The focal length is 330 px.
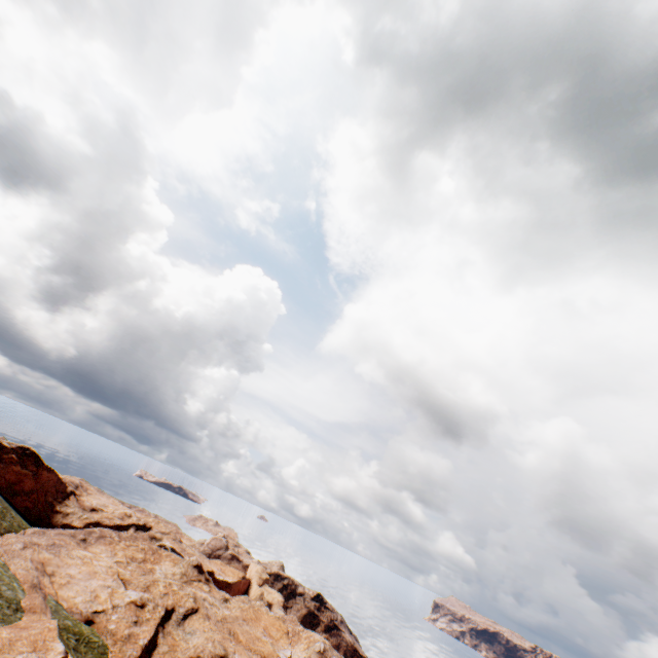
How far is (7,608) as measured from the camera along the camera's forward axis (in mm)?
25188

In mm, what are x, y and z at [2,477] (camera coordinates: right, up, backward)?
(-49733, -22635, -50125)

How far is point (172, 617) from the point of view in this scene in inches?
1523

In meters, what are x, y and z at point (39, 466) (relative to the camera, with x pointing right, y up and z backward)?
(-48.93, -23.21, -55.62)

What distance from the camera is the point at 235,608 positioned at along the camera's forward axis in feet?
161

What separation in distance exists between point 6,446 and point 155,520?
38482 mm

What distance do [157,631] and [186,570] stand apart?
23.6 meters

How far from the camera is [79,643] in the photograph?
91.2 ft

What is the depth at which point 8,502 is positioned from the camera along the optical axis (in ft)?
160

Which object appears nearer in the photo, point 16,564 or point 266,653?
point 16,564

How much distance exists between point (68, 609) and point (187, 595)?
14.7 m

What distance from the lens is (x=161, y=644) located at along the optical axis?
3428 centimetres

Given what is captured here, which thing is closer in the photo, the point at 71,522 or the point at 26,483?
the point at 26,483

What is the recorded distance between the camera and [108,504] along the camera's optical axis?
249 feet

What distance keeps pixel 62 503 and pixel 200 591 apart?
33498mm

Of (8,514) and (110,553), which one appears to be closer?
(8,514)

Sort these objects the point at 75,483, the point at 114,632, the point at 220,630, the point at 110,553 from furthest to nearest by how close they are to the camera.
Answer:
the point at 75,483 > the point at 110,553 > the point at 220,630 > the point at 114,632

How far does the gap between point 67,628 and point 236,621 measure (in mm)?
24665

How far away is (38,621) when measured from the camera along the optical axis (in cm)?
2509

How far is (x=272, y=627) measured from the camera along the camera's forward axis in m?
47.8

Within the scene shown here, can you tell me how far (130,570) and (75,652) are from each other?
80.6ft

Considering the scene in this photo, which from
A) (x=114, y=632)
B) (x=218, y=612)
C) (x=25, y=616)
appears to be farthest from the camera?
(x=218, y=612)

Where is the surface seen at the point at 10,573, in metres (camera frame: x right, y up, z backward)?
(-29.03, -22.28, -30.02)
